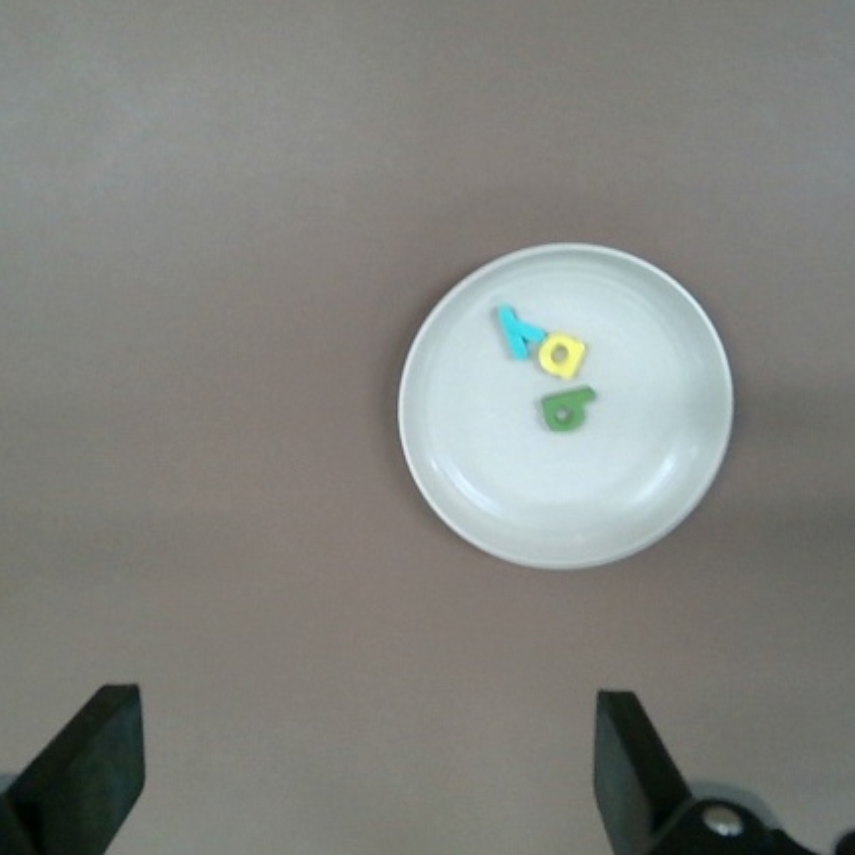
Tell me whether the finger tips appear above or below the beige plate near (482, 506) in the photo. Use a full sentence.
The finger tips appear below the beige plate near (482, 506) in the photo.

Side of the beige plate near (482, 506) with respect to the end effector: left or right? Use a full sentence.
Aligning the TCP with the beige plate near (482, 506) requires a shift to the right.

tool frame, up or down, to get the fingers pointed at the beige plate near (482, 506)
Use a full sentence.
In the end effector's frame, pointing straight at the beige plate near (482, 506) requires the gripper to move down.

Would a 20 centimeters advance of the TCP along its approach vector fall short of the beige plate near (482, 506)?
Yes.

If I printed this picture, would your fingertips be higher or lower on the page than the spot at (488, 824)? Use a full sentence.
In the picture, the fingertips appear higher than the spot at (488, 824).

